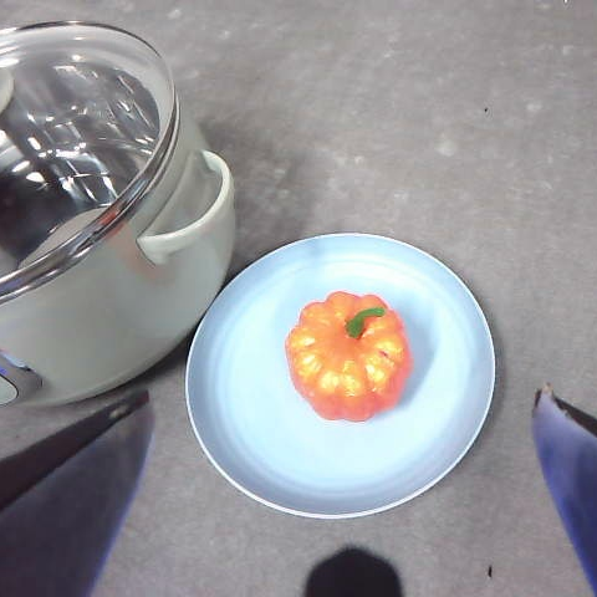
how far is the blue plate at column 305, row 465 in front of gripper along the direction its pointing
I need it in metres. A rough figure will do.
0.17 m
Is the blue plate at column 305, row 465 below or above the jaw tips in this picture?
below
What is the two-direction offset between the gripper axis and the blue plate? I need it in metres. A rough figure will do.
left by 0.02 m, down by 0.15 m
